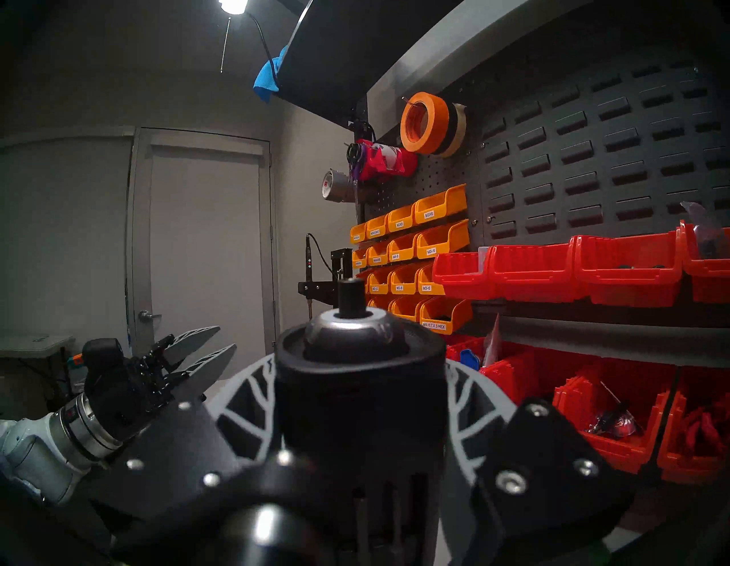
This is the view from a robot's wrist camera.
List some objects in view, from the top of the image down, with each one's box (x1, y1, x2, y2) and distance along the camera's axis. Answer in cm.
blue cloth: [253, 46, 288, 103]; 74.5 cm
orange tape roll: [400, 92, 449, 154]; 56.3 cm
white door: [131, 130, 275, 379]; 208.5 cm
orange plastic bin: [413, 184, 467, 224]; 53.6 cm
orange plastic bin: [386, 203, 415, 233]; 69.4 cm
orange plastic bin: [387, 233, 418, 262]; 68.2 cm
red plastic bin: [487, 237, 583, 302]; 29.4 cm
red plastic bin: [432, 246, 498, 300]; 39.8 cm
orange plastic bin: [416, 262, 445, 296]; 57.2 cm
orange plastic bin: [389, 263, 423, 295]; 68.8 cm
orange plastic bin: [389, 295, 428, 323]; 67.2 cm
orange plastic bin: [420, 297, 473, 334]; 59.3 cm
red plastic bin: [443, 334, 484, 362]; 46.8 cm
red plastic bin: [480, 343, 598, 405]; 38.1 cm

